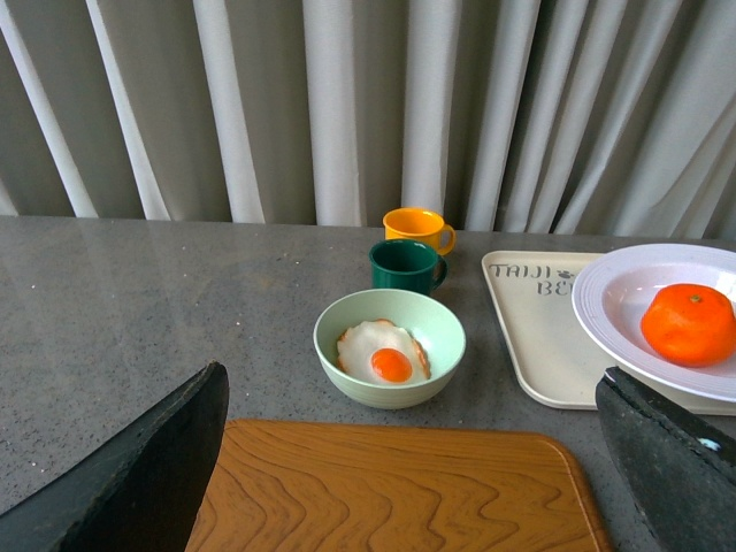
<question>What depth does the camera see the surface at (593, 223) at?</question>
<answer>Roughly 689 mm</answer>
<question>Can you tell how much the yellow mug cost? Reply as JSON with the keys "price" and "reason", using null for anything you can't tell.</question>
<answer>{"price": null, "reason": "I can't tell what the mug cost from a photo."}</answer>
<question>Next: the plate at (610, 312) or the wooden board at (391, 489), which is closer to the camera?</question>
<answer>The wooden board</answer>
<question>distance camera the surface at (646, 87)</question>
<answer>Roughly 570 mm</answer>
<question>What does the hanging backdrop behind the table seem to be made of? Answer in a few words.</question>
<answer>Pale, pleated fabric</answer>
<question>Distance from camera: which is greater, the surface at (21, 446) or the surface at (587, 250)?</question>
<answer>The surface at (587, 250)</answer>
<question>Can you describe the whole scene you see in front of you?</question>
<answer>I see a speckled grey tabletop with a pale curtain behind it. In the middle are a light green bowl holding a fried egg and, behind it, a green mug and a yellow mug; to the right, a white dish with an orange fruit sits over a cream tray. A wood-grain board or tray lies in the foreground between the dark fingers of my gripper.</answer>
